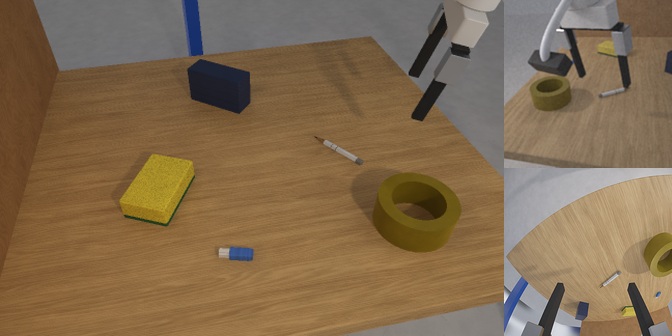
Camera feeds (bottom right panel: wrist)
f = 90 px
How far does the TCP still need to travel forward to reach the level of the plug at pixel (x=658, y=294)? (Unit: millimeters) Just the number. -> 120
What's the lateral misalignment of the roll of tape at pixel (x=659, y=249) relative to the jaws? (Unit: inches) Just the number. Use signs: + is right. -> +5.3
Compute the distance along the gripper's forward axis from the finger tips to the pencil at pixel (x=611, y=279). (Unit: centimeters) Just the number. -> 11.6
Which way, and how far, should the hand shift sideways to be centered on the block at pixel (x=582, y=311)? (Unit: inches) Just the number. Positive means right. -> -2.6
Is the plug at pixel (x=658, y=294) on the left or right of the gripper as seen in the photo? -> right
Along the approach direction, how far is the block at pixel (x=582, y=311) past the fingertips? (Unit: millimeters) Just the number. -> 125
